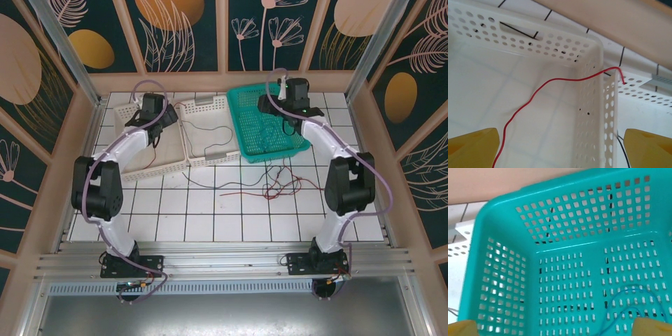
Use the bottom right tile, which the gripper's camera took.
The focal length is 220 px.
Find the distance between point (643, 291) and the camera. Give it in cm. 27.4cm
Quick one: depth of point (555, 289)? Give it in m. 0.309m
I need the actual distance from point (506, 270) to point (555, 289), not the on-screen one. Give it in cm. 7.5cm
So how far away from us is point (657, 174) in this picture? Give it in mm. 237mm
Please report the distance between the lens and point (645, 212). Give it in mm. 280mm
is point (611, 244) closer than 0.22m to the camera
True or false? false
